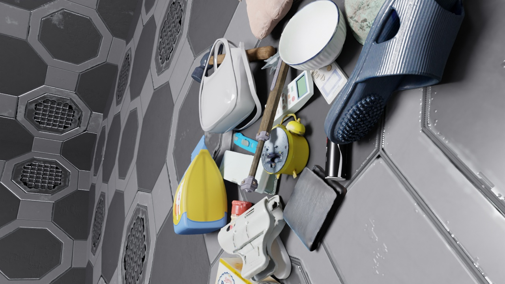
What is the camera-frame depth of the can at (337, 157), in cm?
54.9
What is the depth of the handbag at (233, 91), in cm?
83.0
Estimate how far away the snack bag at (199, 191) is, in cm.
84.5
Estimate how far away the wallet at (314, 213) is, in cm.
58.2
